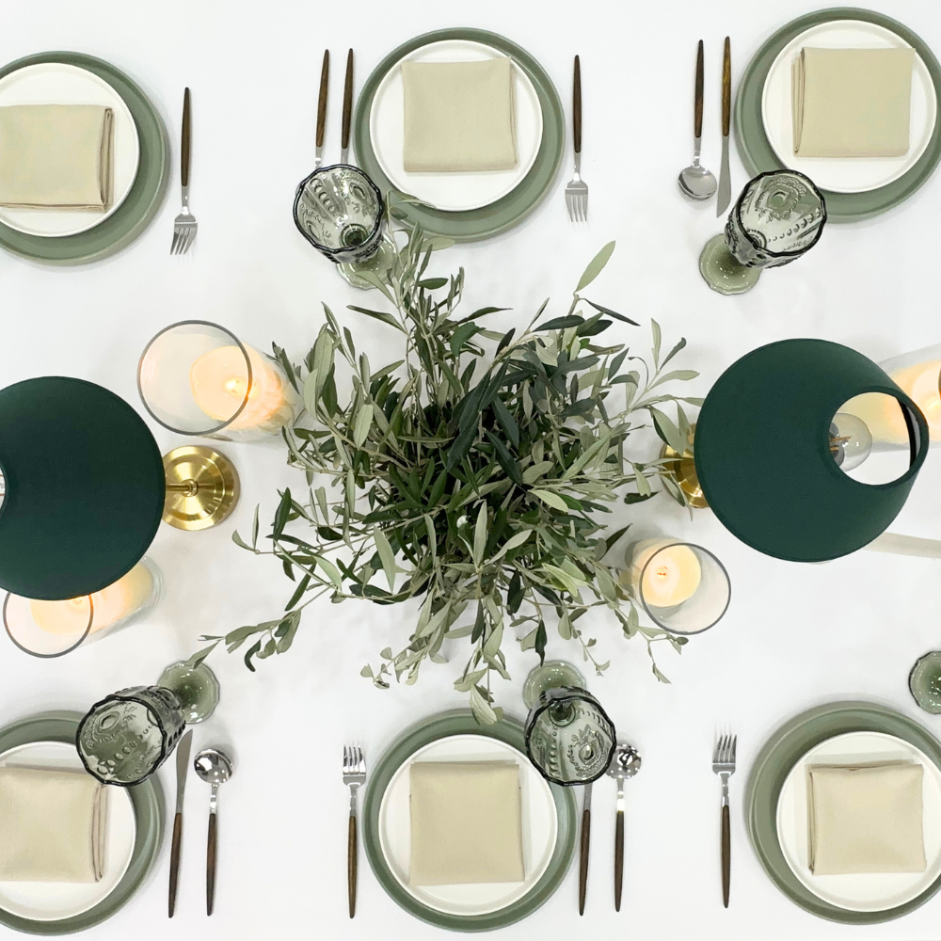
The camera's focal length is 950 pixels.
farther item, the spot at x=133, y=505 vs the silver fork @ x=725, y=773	the silver fork @ x=725, y=773
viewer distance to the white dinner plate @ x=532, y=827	45.6 inches
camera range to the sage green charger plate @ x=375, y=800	45.7 inches
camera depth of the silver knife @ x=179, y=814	45.5 inches
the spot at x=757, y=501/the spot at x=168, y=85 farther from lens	the spot at x=168, y=85
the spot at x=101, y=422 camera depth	33.5 inches
